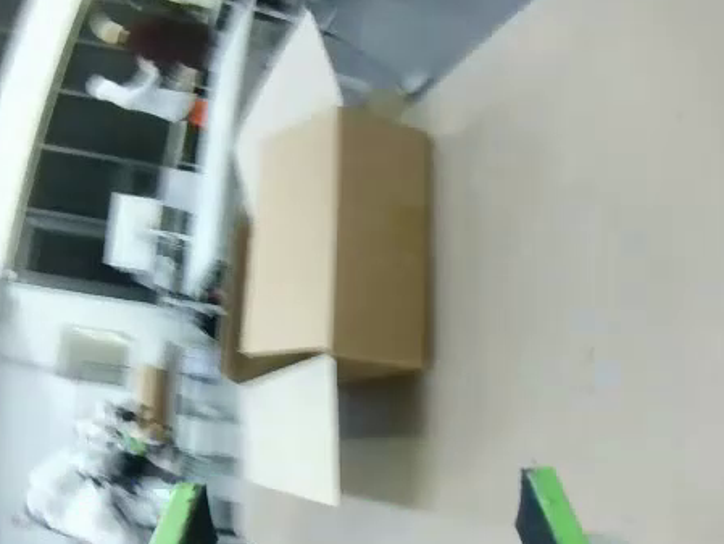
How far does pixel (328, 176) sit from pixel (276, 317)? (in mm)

159 millimeters

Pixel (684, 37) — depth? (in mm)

339 millimeters

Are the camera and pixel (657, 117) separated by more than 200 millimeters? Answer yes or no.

Yes

